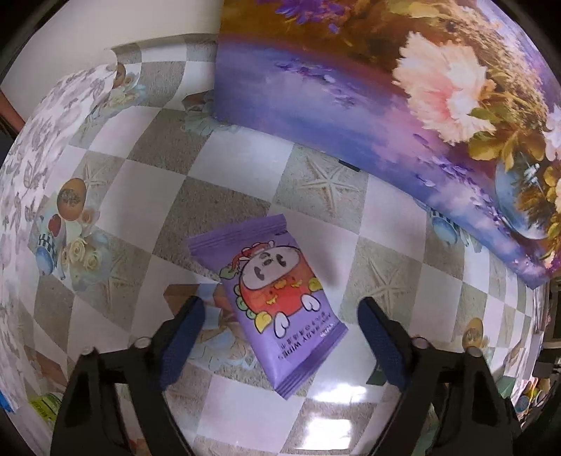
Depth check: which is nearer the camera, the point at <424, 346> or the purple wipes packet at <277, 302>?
The point at <424, 346> is the nearer one.
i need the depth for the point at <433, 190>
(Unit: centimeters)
Its depth is about 14.6 centimeters.
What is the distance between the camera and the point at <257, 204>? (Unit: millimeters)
Around 144 millimeters.
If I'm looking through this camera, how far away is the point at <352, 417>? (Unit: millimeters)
The point at <352, 417> sits about 120 millimeters away.
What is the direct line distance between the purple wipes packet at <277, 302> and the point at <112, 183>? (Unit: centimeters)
~16.1 centimeters
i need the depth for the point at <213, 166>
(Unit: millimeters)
Depth: 146 millimeters.
